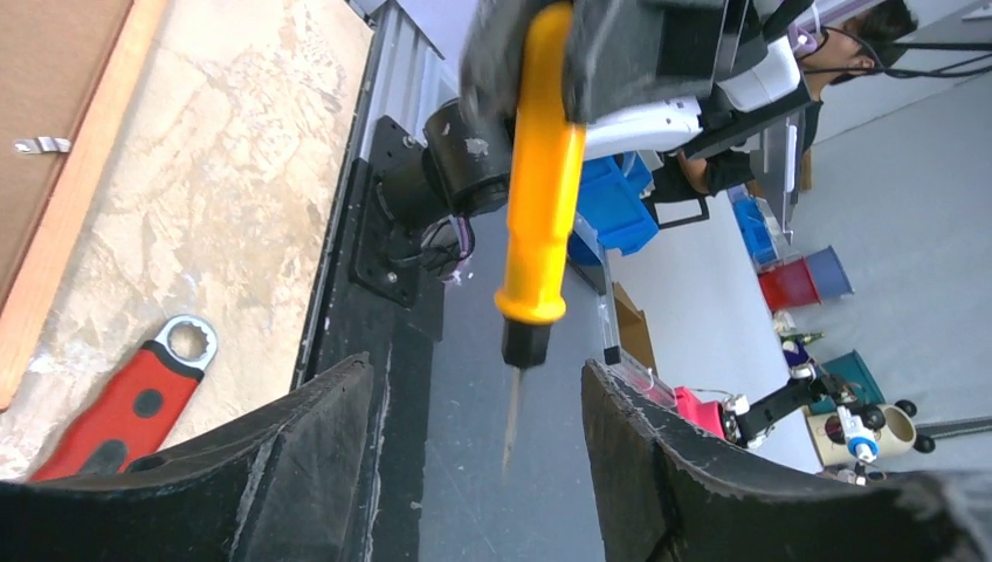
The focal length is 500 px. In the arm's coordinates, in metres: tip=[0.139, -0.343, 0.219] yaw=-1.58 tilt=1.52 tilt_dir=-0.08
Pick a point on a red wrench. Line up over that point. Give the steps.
Red wrench: pixel (115, 433)
Where the gripper would land: (476, 367)
Error right in the image ≈ -0.032 m
Error up in the image ≈ 0.013 m (as if seen from straight overhead; perspective puts the point's pixel below the landing spot)
Image right, in the arm's axes = (cos(yaw), sin(yaw)) = (cos(-1.58), sin(-1.58)) = (-0.009, -1.000)
Image up, in the arm's axes = (-sin(yaw), cos(yaw)) = (1.000, -0.009)
Move = error right × image right + error up × image up = -0.032 × (-0.009, -1.000) + 0.013 × (1.000, -0.009) = (0.013, 0.032) m
New position = tip + move = (0.139, -0.343) + (0.013, 0.032) = (0.152, -0.311) m
Distance to move = √(0.013² + 0.032²) = 0.035 m
Lined up before the move (within 0.02 m)? 0.035 ≥ 0.02, so no
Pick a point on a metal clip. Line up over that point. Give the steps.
Metal clip: pixel (39, 145)
Where the gripper would land: (476, 367)
Error right in the image ≈ -0.116 m
Error up in the image ≈ 0.131 m
Image right, in the arm's axes = (cos(yaw), sin(yaw)) = (cos(-1.58), sin(-1.58)) = (-0.009, -1.000)
Image up, in the arm's axes = (-sin(yaw), cos(yaw)) = (1.000, -0.009)
Move = error right × image right + error up × image up = -0.116 × (-0.009, -1.000) + 0.131 × (1.000, -0.009) = (0.132, 0.115) m
New position = tip + move = (0.139, -0.343) + (0.132, 0.115) = (0.271, -0.228) m
Distance to move = √(0.132² + 0.115²) = 0.175 m
Lined up before the move (within 0.02 m)? 0.175 ≥ 0.02, so no
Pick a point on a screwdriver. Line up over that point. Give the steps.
Screwdriver: pixel (549, 139)
Where the gripper would land: (476, 367)
Error right in the image ≈ -0.040 m (as if seen from straight overhead; perspective puts the point's pixel right of the landing spot)
Error up in the image ≈ 0.023 m
Image right, in the arm's axes = (cos(yaw), sin(yaw)) = (cos(-1.58), sin(-1.58)) = (-0.009, -1.000)
Image up, in the arm's axes = (-sin(yaw), cos(yaw)) = (1.000, -0.009)
Move = error right × image right + error up × image up = -0.040 × (-0.009, -1.000) + 0.023 × (1.000, -0.009) = (0.023, 0.040) m
New position = tip + move = (0.139, -0.343) + (0.023, 0.040) = (0.162, -0.303) m
Distance to move = √(0.023² + 0.040²) = 0.046 m
Lined up before the move (within 0.02 m)? 0.046 ≥ 0.02, so no
